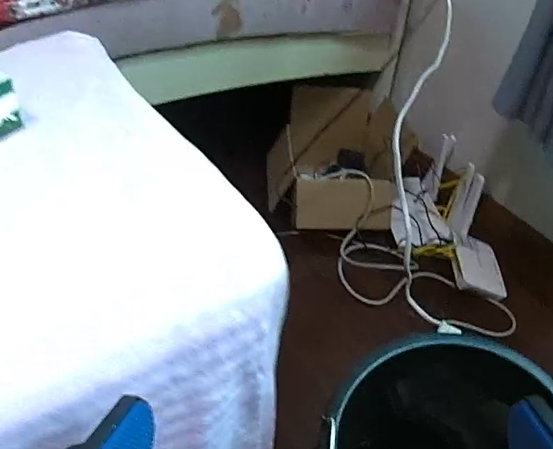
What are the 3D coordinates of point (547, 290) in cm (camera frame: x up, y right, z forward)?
(-12.8, 57.8, 76.6)

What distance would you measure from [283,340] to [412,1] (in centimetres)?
82.3

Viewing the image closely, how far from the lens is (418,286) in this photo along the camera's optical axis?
755mm

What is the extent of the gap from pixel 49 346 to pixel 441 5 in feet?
3.264

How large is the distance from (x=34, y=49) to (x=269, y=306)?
0.483m

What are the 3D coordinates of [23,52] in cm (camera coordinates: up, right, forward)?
(22.3, -32.0, 43.0)

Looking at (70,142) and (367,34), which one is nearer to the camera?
(70,142)

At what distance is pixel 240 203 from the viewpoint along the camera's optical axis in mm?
170

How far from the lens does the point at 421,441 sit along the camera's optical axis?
1.487ft

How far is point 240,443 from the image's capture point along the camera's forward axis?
0.200 meters

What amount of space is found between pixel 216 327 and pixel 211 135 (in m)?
1.053

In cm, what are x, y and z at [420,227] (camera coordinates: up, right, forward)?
(-0.2, 29.4, 83.6)

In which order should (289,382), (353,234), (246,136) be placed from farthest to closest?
(246,136)
(353,234)
(289,382)

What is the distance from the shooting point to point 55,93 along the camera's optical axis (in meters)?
0.294

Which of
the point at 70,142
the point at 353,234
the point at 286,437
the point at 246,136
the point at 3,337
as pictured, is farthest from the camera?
the point at 246,136

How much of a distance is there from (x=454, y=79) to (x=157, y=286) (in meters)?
0.931

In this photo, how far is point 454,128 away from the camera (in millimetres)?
921

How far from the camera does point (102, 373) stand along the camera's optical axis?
0.123 metres

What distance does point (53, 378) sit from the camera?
11.6cm

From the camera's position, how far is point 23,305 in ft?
0.420

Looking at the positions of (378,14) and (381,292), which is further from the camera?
(378,14)

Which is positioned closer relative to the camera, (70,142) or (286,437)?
(70,142)

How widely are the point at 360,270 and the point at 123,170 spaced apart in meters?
0.645
